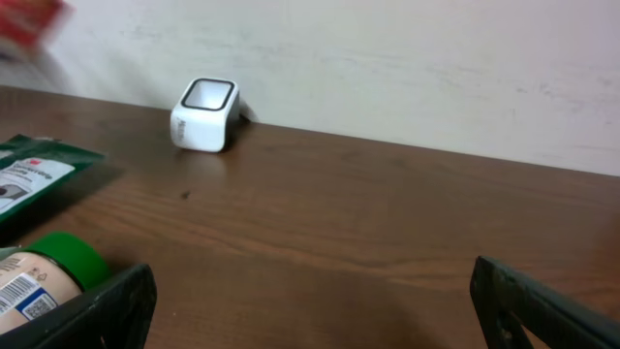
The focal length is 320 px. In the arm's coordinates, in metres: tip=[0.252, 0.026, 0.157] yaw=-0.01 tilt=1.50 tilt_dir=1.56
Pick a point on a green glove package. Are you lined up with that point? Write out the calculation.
Green glove package: at (40, 161)
Spot straight below the gripper: below the image
Offset right in the image ≈ -0.304 m
Offset up in the image ≈ 0.254 m
Image right, in the arm's axes = (cos(yaw), sin(yaw)) = (cos(-0.01), sin(-0.01)) = (1.000, -0.010)
Image up, in the arm's axes = (-sin(yaw), cos(yaw)) = (0.010, 1.000)
Move = offset right × image right + offset up × image up = -0.304 × (1.000, -0.010) + 0.254 × (0.010, 1.000) = (-0.301, 0.257) m
Target = tip + move = (0.252, 0.026) + (-0.301, 0.257) = (-0.049, 0.283) m
Length of the move = √((-0.301)² + 0.257²) = 0.396 m
Lined up (within 0.02 m)? 0.396 ≥ 0.02, so no
